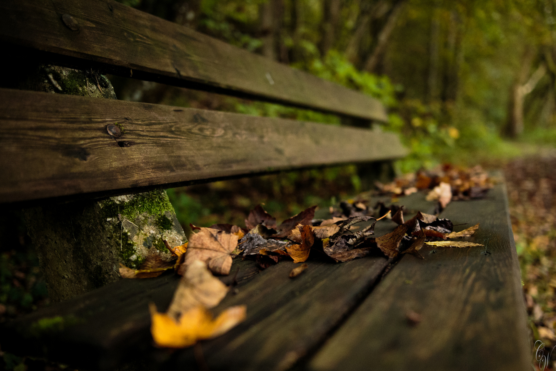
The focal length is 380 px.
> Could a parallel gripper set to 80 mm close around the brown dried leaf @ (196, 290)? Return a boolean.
True
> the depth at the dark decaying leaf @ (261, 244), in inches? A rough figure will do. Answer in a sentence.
The dark decaying leaf @ (261, 244) has a depth from the camera of 20 in.
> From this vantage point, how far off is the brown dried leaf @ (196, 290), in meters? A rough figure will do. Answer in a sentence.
The distance from the camera to the brown dried leaf @ (196, 290) is 0.34 m.
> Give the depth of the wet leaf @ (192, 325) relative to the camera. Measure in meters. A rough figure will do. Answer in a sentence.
Relative to the camera, the wet leaf @ (192, 325) sits at a depth of 0.30 m.
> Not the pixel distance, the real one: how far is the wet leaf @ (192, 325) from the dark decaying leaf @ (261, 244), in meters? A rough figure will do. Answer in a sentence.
The distance separating the wet leaf @ (192, 325) and the dark decaying leaf @ (261, 244) is roughly 0.21 m.
